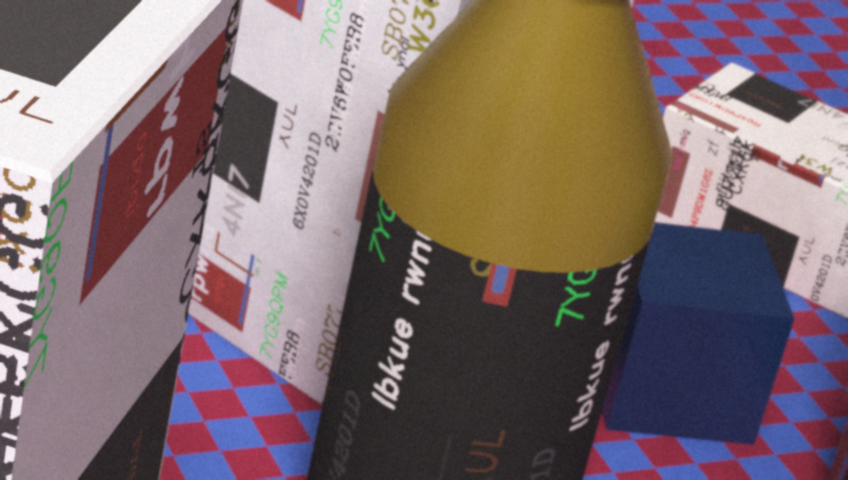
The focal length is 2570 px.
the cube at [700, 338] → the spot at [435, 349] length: 13.0 centimeters.
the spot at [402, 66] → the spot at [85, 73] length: 28.3 centimeters.
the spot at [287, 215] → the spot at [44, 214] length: 33.8 centimeters.
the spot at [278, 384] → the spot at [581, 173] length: 15.8 centimeters.
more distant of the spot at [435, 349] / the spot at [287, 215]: The spot at [287, 215].
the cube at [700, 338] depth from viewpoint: 64.8 centimeters.
